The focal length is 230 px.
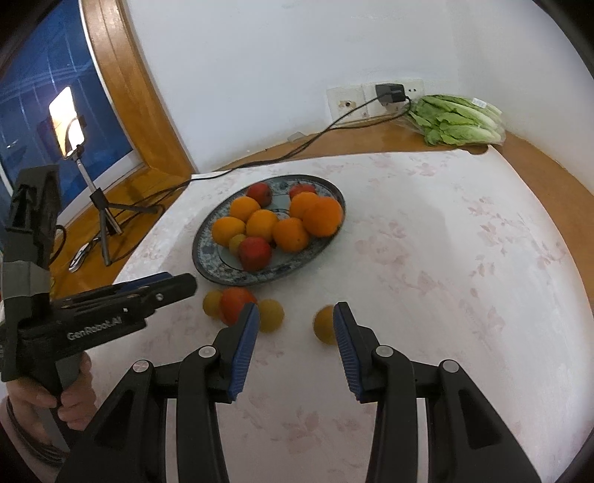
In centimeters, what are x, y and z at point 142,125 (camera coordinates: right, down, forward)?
(-32.3, -25.8, 34.3)

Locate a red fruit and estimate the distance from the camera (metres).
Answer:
[235, 300], 0.165 metres

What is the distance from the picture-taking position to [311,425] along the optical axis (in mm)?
114

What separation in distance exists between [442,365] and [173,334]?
0.217 metres

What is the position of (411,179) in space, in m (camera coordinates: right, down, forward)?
(0.145, -0.090, 0.258)

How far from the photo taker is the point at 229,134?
0.433 metres

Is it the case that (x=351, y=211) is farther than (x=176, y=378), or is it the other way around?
(x=351, y=211)

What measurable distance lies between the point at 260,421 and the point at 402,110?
50.3 centimetres

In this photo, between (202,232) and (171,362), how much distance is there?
0.155 m

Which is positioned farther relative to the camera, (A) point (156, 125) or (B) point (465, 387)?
(A) point (156, 125)

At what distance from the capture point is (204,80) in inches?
13.22

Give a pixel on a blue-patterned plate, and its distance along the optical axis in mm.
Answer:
(208, 252), 243 mm

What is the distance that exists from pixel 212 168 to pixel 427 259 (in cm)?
46.8

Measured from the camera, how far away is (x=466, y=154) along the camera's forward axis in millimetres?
268

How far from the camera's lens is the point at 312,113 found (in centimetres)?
43.8

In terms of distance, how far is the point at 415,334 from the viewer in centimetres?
13.7

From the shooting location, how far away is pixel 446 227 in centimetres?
19.0

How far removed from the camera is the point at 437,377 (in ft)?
0.207

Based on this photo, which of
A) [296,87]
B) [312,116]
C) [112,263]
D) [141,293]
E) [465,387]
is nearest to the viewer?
[465,387]

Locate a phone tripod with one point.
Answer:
(100,207)
